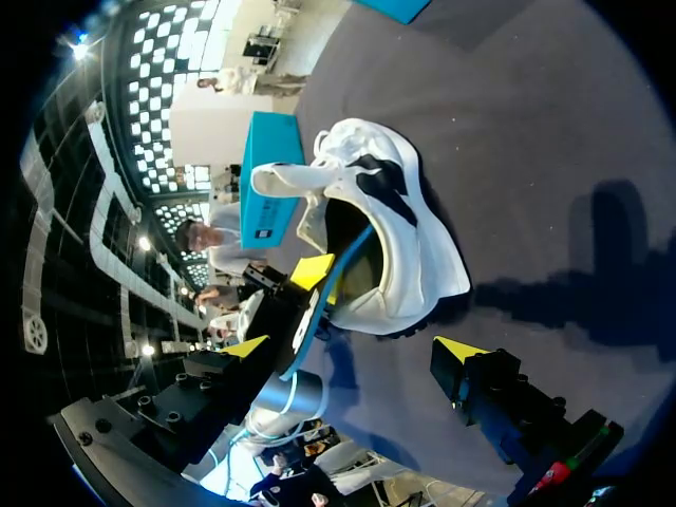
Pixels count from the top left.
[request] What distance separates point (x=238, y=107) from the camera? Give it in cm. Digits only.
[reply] 379.6
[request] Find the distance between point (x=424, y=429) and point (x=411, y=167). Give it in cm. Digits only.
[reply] 34.2
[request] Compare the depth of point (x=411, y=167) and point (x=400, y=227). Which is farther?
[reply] point (x=411, y=167)
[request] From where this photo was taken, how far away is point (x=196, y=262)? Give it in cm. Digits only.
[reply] 605.9
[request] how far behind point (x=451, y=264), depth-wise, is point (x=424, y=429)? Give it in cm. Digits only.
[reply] 4.5
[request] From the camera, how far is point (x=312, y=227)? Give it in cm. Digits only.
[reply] 22.0
